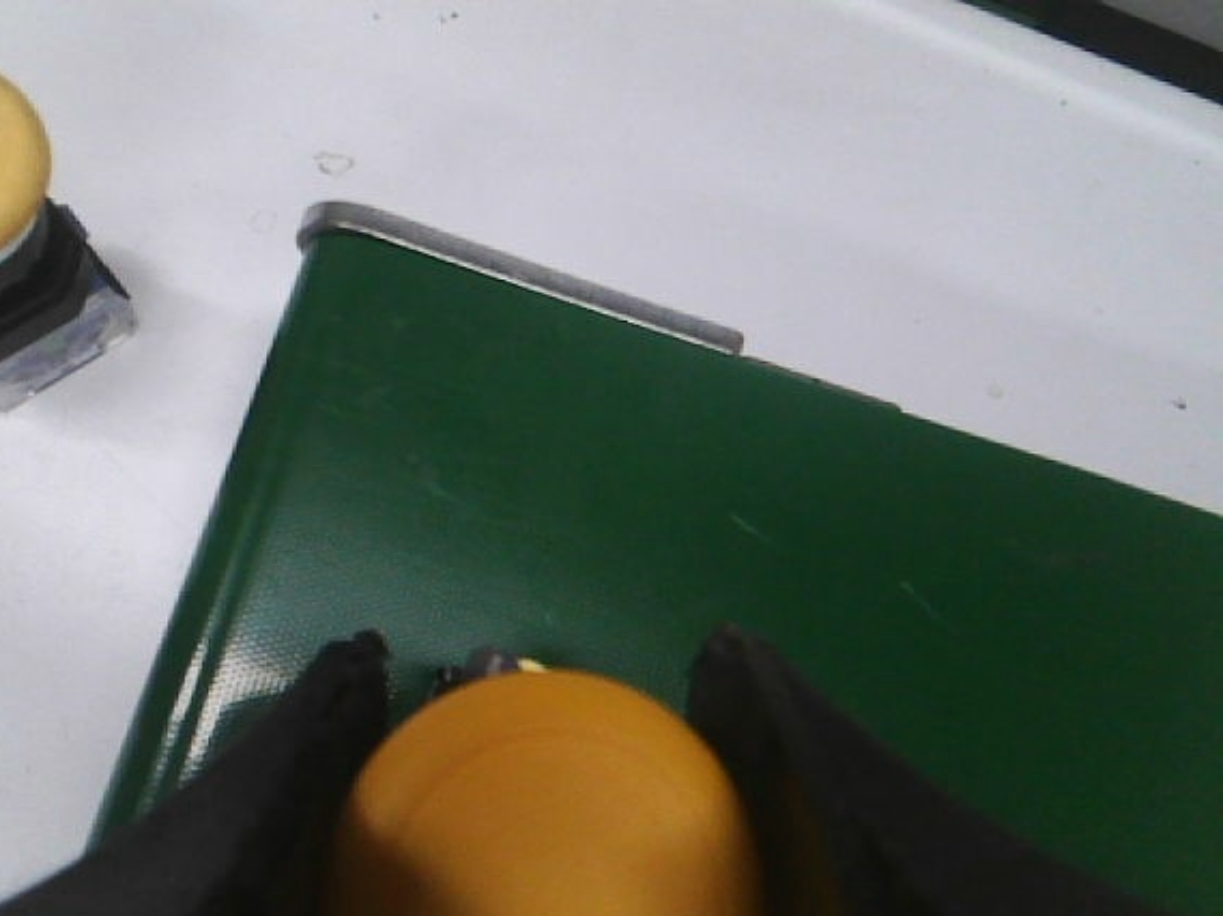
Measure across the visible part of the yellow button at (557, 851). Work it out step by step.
Physical size ≈ 3.9 cm
Edges: (336, 851), (753, 851)
Apparent size = 753 - 336 = 417 px
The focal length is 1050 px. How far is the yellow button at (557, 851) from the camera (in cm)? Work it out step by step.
Depth = focal length · physical size / apparent size = 1050 · 3.9 / 417 = 9.8 cm
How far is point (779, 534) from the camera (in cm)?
18.4
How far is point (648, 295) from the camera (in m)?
0.268
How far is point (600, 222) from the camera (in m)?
0.271
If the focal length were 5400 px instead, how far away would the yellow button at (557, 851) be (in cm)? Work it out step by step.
Depth = focal length · physical size / apparent size = 5400 · 3.9 / 417 = 50.5 cm
